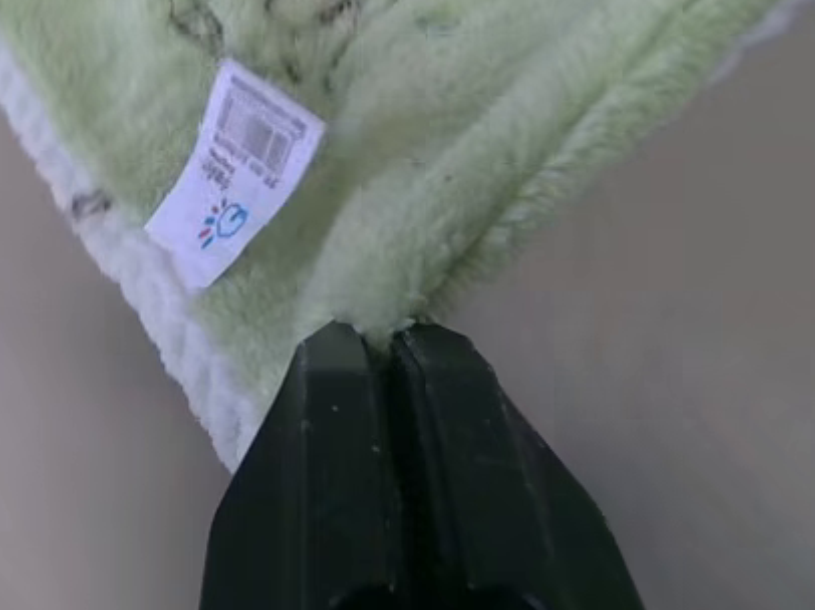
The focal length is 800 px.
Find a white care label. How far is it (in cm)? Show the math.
Pixel: (235, 175)
Endpoints: (185, 285), (276, 89)
Size in the image = √((276 − 185)² + (285 − 89)²) = 216 px
Physical size ≈ 3.5 cm
Distance from the camera = focal length × physical size / size in the image = 800 × 3.5 / 216 = 13.0 cm
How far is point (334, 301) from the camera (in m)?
0.109
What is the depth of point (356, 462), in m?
0.067
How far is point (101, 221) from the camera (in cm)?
14.0
